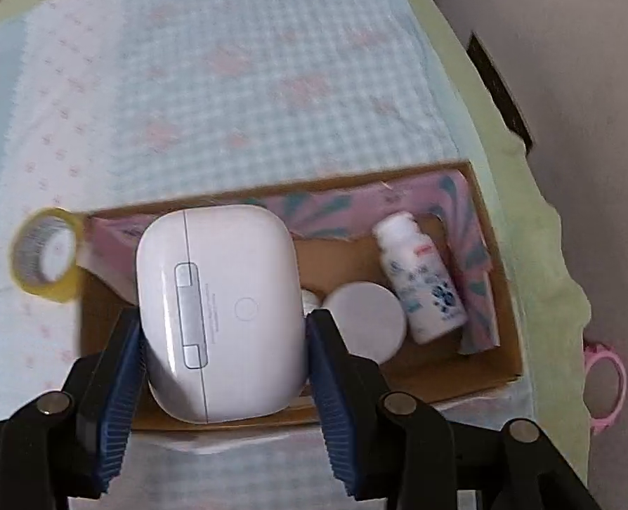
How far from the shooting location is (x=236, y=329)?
10.8 centimetres

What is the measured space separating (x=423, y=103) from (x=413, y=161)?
0.070 metres

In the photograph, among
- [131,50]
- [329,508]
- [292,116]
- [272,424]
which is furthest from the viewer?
[131,50]

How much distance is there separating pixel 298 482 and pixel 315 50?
44.6cm

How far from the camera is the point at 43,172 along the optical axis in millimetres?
430

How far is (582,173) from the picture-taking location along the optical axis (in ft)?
1.672

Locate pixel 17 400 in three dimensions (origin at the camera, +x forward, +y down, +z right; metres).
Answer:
(0.357, 0.165, -0.301)

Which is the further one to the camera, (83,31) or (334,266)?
(83,31)

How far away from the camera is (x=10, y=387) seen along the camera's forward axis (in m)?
0.361

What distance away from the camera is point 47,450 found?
0.208 feet

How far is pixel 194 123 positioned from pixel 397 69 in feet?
0.770

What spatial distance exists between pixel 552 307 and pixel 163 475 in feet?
1.315

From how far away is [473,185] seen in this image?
0.306m

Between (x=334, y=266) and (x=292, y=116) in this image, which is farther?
(x=292, y=116)

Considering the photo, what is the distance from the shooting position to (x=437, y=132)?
42.1cm

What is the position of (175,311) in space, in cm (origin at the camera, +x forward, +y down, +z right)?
(10.6, 1.5, -3.5)

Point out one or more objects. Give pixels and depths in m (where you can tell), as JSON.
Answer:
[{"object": "pink ring", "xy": [605, 386]}, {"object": "pastel checked bedspread", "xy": [223, 69], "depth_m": 0.456}]

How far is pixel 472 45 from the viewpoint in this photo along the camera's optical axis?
0.707 metres
